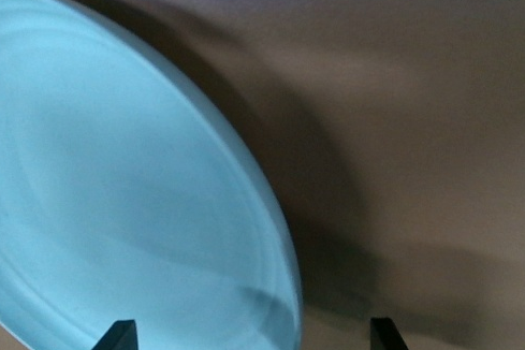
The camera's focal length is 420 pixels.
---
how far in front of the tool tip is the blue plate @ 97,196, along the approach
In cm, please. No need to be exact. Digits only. 3
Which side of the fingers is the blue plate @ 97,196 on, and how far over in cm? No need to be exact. left 7
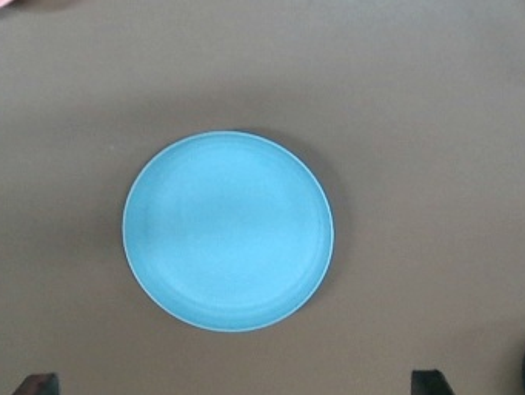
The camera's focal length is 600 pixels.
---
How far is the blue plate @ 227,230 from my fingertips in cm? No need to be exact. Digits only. 43
